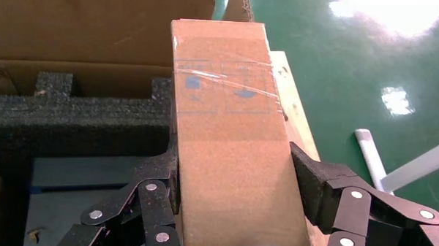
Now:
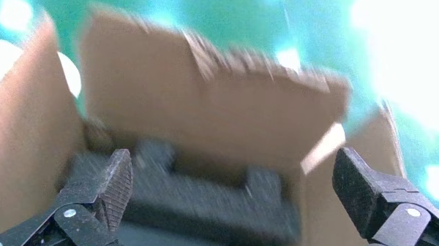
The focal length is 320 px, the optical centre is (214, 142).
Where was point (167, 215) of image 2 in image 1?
[80, 134]
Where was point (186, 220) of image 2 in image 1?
[99, 135]
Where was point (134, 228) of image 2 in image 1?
[56, 156]
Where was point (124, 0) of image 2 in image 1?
out of view
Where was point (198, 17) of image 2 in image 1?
out of view
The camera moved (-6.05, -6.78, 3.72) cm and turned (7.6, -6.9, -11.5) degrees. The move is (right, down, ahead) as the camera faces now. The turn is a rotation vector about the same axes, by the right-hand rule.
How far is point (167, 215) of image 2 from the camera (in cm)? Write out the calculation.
In image 1: (80, 134)
Lens distortion: small
Corrected for the turn = (80, 134) rotated by (-7.6, 6.9, 11.5) degrees = (123, 154)
Disparity in y = 154 - 215 = -61 px
Pixels from centre = 154 - 142 = 12 px
Depth = (focal length × move down - pixels from centre × move ahead) / disparity = (320 × (-6.78) - 12 × 3.72) / (-61) = (-2169.6 - 44.64) / (-61) = -2214.24 / (-61) = 36.3 cm
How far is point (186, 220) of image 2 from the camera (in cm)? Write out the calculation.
In image 1: (99, 135)
Lens distortion: small
Corrected for the turn = (99, 135) rotated by (-7.6, 6.9, 11.5) degrees = (140, 159)
Disparity in y = 159 - 220 = -61 px
Pixels from centre = 159 - 142 = 17 px
Depth = (focal length × move down - pixels from centre × move ahead) / disparity = (320 × (-6.78) - 17 × 3.72) / (-61) = (-2169.6 - 63.24) / (-61) = -2232.84 / (-61) = 36.6 cm
